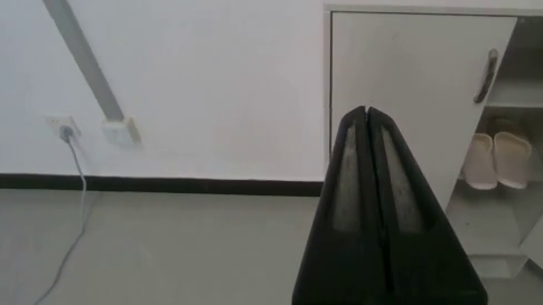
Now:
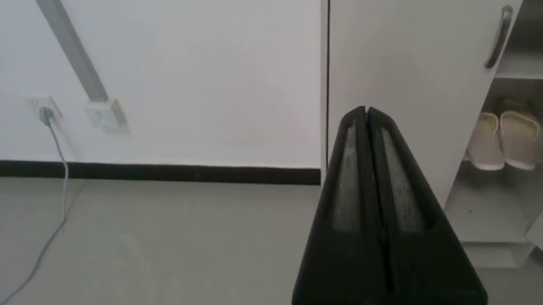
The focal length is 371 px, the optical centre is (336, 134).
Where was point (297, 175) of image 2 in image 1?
[301, 188]
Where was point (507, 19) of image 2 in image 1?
[494, 59]
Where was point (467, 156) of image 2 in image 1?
[462, 175]
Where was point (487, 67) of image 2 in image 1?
[476, 102]
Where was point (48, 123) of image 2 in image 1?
[68, 140]
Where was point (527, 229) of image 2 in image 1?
[521, 242]
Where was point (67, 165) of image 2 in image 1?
[85, 179]
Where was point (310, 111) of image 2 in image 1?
[315, 129]
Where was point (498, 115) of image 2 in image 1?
[492, 136]
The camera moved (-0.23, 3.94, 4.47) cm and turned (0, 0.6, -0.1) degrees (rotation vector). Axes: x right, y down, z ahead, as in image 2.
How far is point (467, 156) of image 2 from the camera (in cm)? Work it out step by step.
Match in image 1: (462, 175)
Lens distortion: small
Without the rotation = (462, 175) rotated by (0, -0.6, 0.1) degrees = (458, 175)
Shift in y = 175 - 156 = 19 px
Pixels from centre = 175 - 134 = 41 px
Depth = (focal length * move down - pixels from centre * move ahead) / shift = (371 * 3.94 - 41 * 4.47) / 19 = (1461.74 - 183.27) / 19 = 1278.47 / 19 = 67.3 cm
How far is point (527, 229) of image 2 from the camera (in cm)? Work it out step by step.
Match in image 1: (521, 242)
Lens distortion: small
Without the rotation = (521, 242) rotated by (0, -0.6, 0.1) degrees = (516, 242)
Shift in y = 242 - 229 = 13 px
Pixels from centre = 242 - 134 = 108 px
Depth = (focal length * move down - pixels from centre * move ahead) / shift = (371 * 3.94 - 108 * 4.47) / 13 = (1461.74 - 482.76) / 13 = 978.98 / 13 = 75.3 cm
